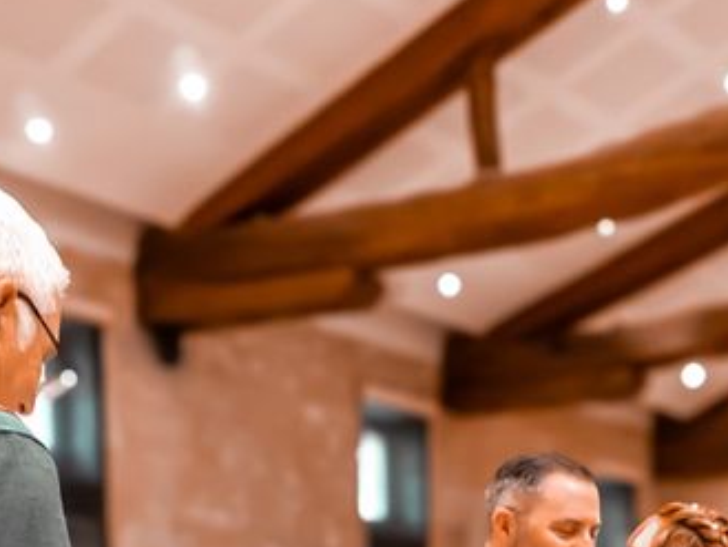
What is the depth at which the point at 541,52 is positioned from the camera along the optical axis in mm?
8850

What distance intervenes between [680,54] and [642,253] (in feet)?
7.63

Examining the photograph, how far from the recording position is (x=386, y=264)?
332 inches

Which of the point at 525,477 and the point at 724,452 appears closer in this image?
the point at 525,477

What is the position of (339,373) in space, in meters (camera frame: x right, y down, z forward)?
(-0.14, 0.57, 10.60)

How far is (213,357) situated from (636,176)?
285cm

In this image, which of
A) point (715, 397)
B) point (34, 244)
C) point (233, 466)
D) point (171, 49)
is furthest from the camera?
point (715, 397)

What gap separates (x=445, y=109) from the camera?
9110mm

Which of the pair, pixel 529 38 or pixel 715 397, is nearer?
pixel 529 38

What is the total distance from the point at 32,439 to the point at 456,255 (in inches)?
263

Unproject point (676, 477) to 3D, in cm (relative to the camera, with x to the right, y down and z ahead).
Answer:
(232, 151, 1379)

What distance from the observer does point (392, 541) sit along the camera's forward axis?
1096 centimetres

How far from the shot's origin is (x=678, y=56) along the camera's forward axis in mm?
9072

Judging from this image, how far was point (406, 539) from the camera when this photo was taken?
11.1 meters

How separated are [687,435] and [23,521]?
488 inches

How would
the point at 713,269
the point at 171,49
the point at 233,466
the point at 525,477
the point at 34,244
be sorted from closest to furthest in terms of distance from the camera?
the point at 34,244 → the point at 525,477 → the point at 171,49 → the point at 233,466 → the point at 713,269

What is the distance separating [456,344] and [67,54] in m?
4.56

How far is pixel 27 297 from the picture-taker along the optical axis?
1.80 meters

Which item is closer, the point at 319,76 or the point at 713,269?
the point at 319,76

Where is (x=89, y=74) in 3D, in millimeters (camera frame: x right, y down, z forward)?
(-1147, -832, 7833)

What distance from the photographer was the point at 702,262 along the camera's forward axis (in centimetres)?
1149

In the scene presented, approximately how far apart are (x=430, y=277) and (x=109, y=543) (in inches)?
106

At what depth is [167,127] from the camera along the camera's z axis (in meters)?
8.50
